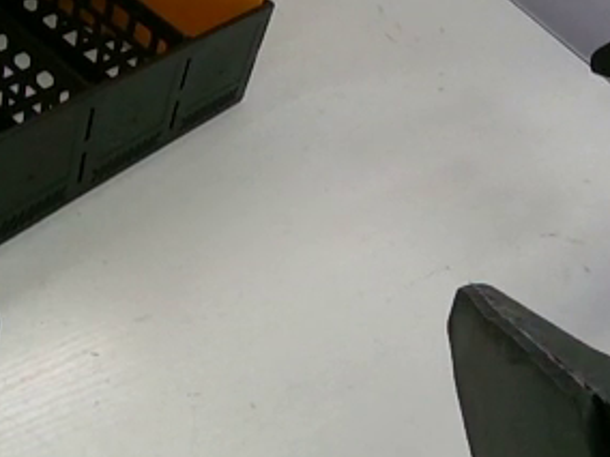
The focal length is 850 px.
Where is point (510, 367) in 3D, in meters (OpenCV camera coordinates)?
(0.028, 0.019, 0.119)

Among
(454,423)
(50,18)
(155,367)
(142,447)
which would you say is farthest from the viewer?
(50,18)

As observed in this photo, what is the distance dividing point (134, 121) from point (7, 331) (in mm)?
148

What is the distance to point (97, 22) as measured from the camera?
0.59m

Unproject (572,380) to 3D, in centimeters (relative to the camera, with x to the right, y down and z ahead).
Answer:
(3.0, 1.7, 9.9)

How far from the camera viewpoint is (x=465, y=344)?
0.469 ft

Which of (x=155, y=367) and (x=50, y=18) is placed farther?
(x=50, y=18)

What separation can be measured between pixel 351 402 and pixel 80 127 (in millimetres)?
217

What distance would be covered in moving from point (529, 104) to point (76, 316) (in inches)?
18.00

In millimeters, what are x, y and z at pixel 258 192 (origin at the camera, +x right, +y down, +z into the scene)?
(-32, -25, 570)

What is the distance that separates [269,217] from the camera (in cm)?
55.7

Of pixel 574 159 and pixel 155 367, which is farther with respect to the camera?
pixel 574 159

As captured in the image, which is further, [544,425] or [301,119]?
[301,119]

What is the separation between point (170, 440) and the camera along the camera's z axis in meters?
0.43

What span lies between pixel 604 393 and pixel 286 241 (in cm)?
45.5

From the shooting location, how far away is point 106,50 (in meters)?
0.60

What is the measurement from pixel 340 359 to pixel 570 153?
32.3 cm

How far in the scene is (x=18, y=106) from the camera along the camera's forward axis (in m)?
0.54

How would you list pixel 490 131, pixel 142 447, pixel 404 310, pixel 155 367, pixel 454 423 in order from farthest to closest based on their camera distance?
1. pixel 490 131
2. pixel 404 310
3. pixel 454 423
4. pixel 155 367
5. pixel 142 447

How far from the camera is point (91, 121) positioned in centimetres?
46.6

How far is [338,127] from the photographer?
64.1 centimetres

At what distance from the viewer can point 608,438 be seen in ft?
0.29

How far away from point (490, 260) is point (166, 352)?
24.9 centimetres
